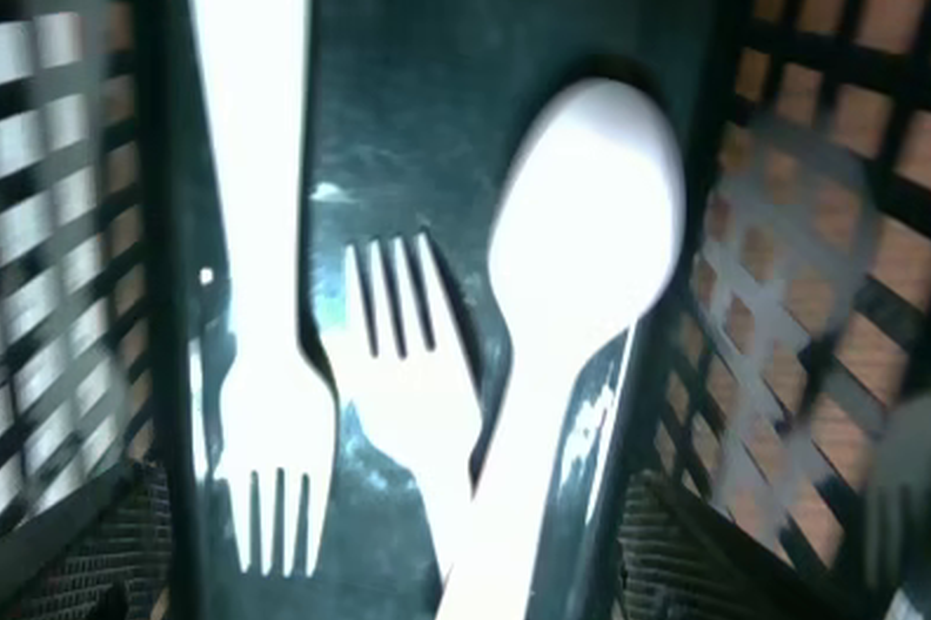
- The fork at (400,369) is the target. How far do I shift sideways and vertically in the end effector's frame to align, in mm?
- right: 2 mm; down: 24 mm
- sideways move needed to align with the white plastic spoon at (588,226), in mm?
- right: 37 mm
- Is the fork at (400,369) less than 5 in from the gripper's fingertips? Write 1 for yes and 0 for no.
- 1
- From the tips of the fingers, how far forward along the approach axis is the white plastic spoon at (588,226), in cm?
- 5.9 cm
